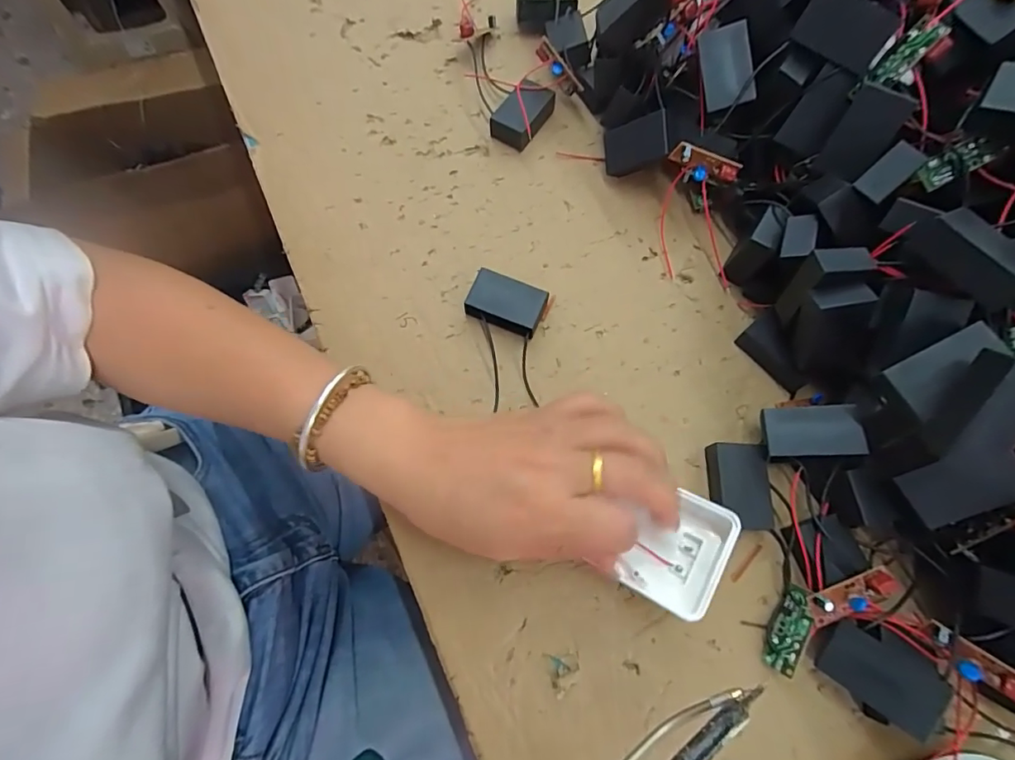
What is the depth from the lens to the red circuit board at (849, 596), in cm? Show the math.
Opposite edges: (811, 614), (898, 580)
True size across the line of sight ≈ 4.7 cm
Size in the image = √((898 − 811)² + (614 − 580)²) = 93 px
Focal length ≈ 490 px
Distance = focal length × true size / size in the image = 490 × 4.7 / 93 = 24.8 cm
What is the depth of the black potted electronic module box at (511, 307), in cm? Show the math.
Opposite edges: (470, 288), (542, 317)
True size across the line of sight ≈ 5.0 cm
Size in the image = √((542 − 470)² + (317 − 288)²) = 78 px
Distance = focal length × true size / size in the image = 490 × 5.0 / 78 = 31.4 cm
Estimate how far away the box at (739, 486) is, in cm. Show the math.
Opposite edges: (735, 443), (744, 529)
True size across the line of sight ≈ 5.1 cm
Size in the image = √((744 − 735)² + (529 − 443)²) = 86 px
Distance = focal length × true size / size in the image = 490 × 5.1 / 86 = 29.1 cm
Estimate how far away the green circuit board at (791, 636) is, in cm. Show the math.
Opposite edges: (805, 590), (772, 668)
True size across the line of sight ≈ 4.5 cm
Size in the image = √((805 − 772)² + (668 − 590)²) = 85 px
Distance = focal length × true size / size in the image = 490 × 4.5 / 85 = 25.9 cm
